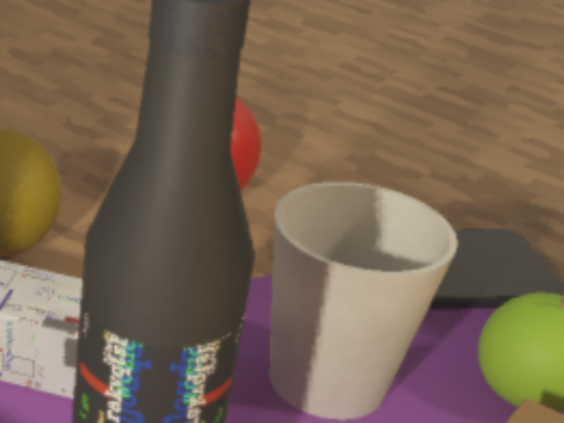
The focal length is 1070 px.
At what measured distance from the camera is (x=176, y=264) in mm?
350

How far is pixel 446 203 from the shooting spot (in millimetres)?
736

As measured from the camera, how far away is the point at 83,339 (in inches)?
14.97

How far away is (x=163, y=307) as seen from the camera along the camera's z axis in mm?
354

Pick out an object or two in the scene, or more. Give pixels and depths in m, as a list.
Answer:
- cup (346, 309): 0.483 m
